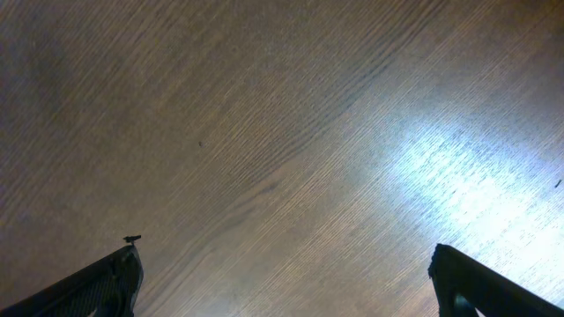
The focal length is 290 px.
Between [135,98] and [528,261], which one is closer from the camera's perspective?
[135,98]

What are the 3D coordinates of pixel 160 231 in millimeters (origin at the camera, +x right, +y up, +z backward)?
(-123, -76, -295)

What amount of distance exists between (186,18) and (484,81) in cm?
29.2

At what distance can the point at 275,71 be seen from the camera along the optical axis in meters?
0.27

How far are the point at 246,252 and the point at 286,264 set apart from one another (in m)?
0.05

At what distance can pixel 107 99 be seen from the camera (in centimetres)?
26.2

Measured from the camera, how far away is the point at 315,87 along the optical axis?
27.3 cm

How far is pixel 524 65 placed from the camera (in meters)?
0.28

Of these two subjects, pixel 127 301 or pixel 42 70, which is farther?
pixel 42 70

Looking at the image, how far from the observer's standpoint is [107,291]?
80mm

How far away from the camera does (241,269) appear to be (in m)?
0.31

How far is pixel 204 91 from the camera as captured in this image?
267mm

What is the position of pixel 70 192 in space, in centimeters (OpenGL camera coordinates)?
(-20.6, -3.5, -28.0)

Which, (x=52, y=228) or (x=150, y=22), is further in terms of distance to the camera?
(x=52, y=228)

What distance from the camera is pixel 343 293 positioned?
328mm

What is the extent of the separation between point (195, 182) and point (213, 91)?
92 millimetres

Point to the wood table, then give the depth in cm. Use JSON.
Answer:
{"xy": [263, 132], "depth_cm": 27.9}

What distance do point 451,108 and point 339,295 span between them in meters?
0.24
